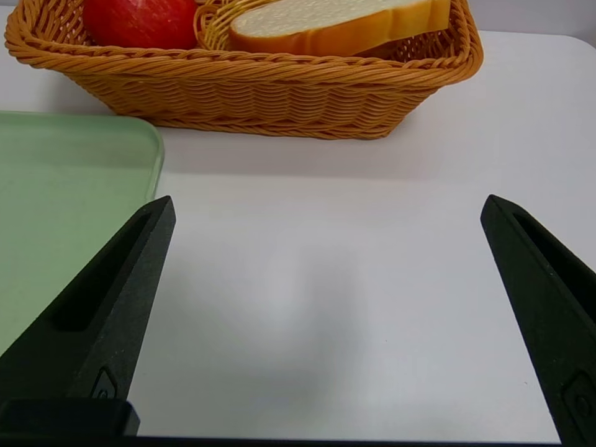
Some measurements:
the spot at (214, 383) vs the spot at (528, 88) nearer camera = The spot at (214, 383).
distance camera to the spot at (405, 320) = 25 cm.
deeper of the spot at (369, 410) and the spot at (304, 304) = The spot at (304, 304).
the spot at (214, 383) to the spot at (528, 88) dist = 38 cm.
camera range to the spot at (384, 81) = 24 cm.
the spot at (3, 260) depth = 25 cm.
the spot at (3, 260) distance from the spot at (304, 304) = 19 cm.
